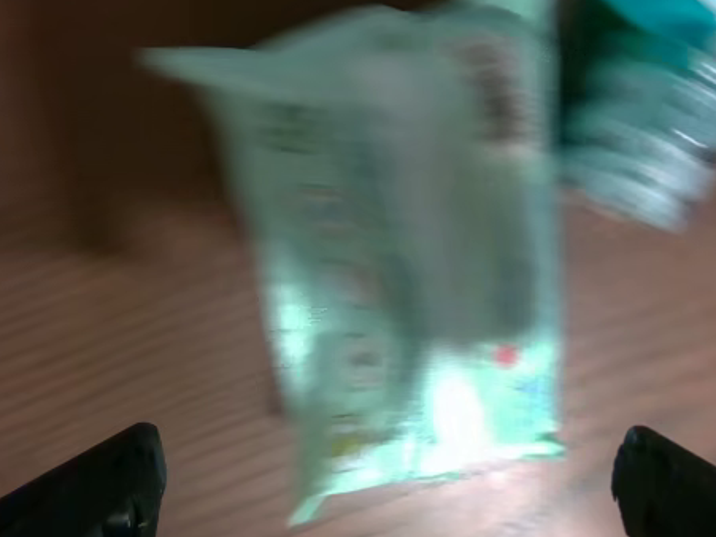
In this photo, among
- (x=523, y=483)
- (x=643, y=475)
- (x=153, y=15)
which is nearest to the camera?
(x=643, y=475)

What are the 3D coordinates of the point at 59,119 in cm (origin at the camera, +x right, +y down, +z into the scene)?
(-6.9, -3.5, 12.4)

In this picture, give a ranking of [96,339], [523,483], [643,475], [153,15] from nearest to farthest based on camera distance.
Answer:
1. [643,475]
2. [153,15]
3. [96,339]
4. [523,483]

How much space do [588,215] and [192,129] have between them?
0.105 metres

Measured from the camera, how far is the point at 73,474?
2.93 inches

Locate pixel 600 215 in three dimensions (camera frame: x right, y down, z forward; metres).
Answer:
(0.067, -0.015, 0.138)

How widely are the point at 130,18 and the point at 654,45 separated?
114 mm

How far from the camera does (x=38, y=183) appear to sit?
0.127 metres

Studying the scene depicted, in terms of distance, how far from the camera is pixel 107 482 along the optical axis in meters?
0.080

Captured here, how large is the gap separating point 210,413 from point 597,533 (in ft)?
0.442

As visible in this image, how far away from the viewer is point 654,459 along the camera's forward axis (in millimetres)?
80

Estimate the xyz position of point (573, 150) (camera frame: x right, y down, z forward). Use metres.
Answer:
(0.050, -0.028, 0.117)

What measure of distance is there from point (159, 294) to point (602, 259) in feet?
0.397

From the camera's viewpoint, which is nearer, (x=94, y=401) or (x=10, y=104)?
(x=10, y=104)

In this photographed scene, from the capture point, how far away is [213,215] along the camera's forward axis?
132 millimetres

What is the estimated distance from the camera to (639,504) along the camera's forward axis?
0.276 feet

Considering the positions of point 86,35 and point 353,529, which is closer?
point 86,35

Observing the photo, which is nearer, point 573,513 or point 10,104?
point 10,104

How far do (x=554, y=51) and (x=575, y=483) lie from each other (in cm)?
13.2

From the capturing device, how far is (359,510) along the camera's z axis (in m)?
0.160

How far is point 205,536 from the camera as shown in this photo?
15.9 cm

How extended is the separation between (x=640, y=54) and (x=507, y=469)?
122mm

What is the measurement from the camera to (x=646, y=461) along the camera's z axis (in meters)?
0.082
